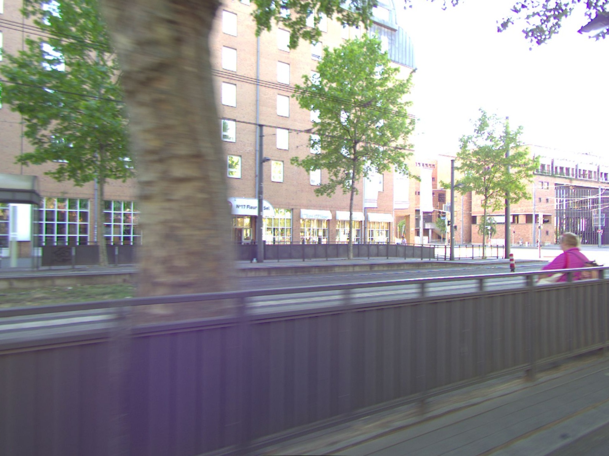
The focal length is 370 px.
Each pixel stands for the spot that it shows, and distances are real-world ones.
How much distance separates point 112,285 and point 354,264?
9.73 m

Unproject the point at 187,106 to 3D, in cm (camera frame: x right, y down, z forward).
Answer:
(-88, -88, 283)

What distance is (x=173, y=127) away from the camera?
2.81 meters

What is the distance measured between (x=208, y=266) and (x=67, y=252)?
13.8 meters

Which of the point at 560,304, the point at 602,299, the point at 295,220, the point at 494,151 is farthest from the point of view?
the point at 295,220

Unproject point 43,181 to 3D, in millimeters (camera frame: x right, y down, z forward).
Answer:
(-16470, -2809, 23804)

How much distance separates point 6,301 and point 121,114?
8.10 metres

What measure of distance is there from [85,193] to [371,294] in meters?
23.9

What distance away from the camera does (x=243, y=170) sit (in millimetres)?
30648

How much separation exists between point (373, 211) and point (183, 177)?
35906 mm

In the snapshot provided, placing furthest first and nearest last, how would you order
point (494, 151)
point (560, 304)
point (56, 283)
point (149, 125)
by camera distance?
point (494, 151) → point (56, 283) → point (560, 304) → point (149, 125)

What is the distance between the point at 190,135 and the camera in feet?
9.39

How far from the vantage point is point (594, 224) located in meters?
73.0

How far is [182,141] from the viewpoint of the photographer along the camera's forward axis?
2.82 m

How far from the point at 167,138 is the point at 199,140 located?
0.81 feet

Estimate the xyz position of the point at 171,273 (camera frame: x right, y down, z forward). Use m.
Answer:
(-0.98, 0.32, 2.78)

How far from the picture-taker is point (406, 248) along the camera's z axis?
2285cm

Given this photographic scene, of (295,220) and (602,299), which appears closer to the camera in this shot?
(602,299)

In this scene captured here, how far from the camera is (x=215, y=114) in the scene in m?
3.21

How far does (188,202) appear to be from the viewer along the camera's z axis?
2.84 m

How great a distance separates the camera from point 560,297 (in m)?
3.80

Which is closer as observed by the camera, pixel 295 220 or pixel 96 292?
pixel 96 292

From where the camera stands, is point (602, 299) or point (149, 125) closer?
point (149, 125)
